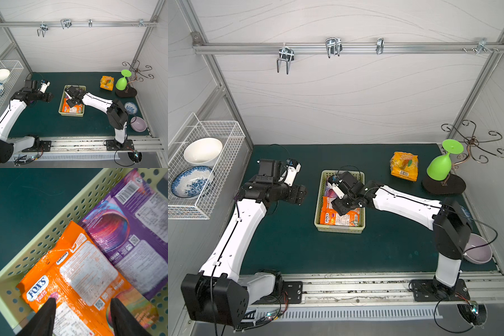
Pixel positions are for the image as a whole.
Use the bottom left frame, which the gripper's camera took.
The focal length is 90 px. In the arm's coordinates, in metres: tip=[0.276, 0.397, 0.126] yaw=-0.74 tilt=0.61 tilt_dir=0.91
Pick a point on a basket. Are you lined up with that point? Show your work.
Basket: pixel (37, 249)
Going straight down, the gripper lands at: (82, 293)
Gap right in the picture ≈ -0.067 m
Gap up in the picture ≈ 0.058 m
Picture right, in the arm's axes = (cos(yaw), sin(yaw)) = (cos(-0.74), sin(-0.74)) = (0.738, -0.674)
Picture up, in the arm's axes = (-sin(yaw), cos(yaw)) = (0.674, 0.738)
Move = gap right × picture right + gap up × picture up = -0.067 × (0.738, -0.674) + 0.058 × (0.674, 0.738) = (-0.010, 0.088) m
Goal = tip + move = (0.276, 0.397) + (-0.010, 0.088) = (0.266, 0.485) m
Length of the move = √((-0.010)² + 0.088²) = 0.089 m
Lined up (within 0.02 m)? 0.089 ≥ 0.02, so no
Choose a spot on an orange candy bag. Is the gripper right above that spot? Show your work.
Orange candy bag: pixel (74, 269)
Going straight down, the gripper lands at: (82, 293)
Gap right in the picture ≈ -0.011 m
Gap up in the picture ≈ 0.030 m
Picture right, in the arm's axes = (cos(yaw), sin(yaw)) = (cos(-0.74), sin(-0.74)) = (0.738, -0.674)
Picture up, in the arm's axes = (-sin(yaw), cos(yaw)) = (0.674, 0.738)
Move = gap right × picture right + gap up × picture up = -0.011 × (0.738, -0.674) + 0.030 × (0.674, 0.738) = (0.012, 0.030) m
Goal = tip + move = (0.276, 0.397) + (0.012, 0.030) = (0.288, 0.427) m
Length of the move = √(0.012² + 0.030²) = 0.032 m
Lined up (within 0.02 m)? 0.032 ≥ 0.02, so no
